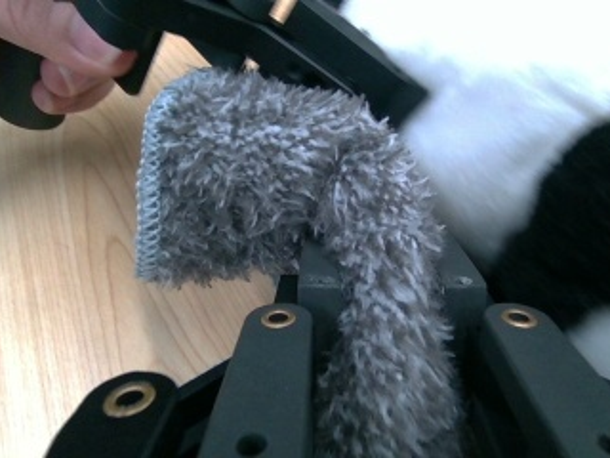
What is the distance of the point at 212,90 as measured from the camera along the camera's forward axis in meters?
0.098

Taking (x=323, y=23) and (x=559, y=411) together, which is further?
(x=323, y=23)

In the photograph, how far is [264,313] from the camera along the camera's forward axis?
0.075 metres

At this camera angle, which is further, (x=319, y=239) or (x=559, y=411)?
(x=319, y=239)

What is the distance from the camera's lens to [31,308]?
0.163m

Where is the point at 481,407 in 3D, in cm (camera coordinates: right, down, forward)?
(3.1, 3.2, 7.0)

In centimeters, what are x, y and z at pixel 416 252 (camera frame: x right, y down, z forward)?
(2.2, 0.5, 8.0)

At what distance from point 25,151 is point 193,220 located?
0.529 ft

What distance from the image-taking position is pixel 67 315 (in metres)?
0.160

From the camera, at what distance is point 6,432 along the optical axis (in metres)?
0.139

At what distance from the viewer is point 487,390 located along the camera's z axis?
69 millimetres

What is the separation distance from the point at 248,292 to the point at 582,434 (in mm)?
123

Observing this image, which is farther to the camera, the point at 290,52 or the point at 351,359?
the point at 290,52

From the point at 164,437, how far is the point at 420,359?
0.138ft

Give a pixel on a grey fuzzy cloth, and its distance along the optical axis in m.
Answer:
[252,182], 0.095 m

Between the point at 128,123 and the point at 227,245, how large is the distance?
146 mm

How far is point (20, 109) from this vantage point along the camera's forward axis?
0.567ft

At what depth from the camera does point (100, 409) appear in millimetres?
59
